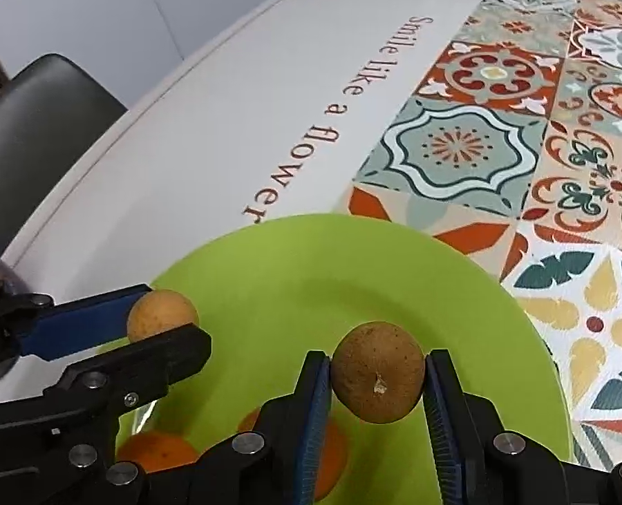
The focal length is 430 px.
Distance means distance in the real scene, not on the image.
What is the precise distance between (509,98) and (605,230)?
0.407 ft

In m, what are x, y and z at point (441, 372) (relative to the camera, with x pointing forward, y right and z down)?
(0.101, 0.032, 0.030)

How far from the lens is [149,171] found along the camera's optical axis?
0.321 metres

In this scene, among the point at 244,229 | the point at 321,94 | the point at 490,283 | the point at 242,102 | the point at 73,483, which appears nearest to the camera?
the point at 73,483

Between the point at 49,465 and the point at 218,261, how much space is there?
147 millimetres

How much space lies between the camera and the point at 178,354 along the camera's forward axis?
12.9cm

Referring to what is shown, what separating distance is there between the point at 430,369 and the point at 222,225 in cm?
18.1

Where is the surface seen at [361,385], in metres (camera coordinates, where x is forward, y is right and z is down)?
(0.105, 0.012, 0.034)

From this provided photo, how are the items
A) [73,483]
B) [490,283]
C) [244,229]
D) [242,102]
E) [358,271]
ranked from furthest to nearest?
[242,102] > [244,229] > [358,271] > [490,283] > [73,483]

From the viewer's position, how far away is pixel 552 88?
0.249m

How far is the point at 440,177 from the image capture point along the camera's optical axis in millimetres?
228

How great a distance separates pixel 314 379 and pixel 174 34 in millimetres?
1037

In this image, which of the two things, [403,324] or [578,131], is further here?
[578,131]

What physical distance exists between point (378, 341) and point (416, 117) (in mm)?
202

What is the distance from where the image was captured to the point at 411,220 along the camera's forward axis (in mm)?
217

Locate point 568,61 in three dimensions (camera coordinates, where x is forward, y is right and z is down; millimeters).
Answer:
(264, 196, -151)

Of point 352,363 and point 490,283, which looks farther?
point 490,283

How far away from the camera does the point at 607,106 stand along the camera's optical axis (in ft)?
0.739

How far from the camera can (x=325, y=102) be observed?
305 mm

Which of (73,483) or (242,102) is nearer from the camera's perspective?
(73,483)

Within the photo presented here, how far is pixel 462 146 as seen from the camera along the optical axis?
0.781 feet

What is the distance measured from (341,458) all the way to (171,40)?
3.360 ft

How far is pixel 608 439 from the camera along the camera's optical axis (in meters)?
0.125
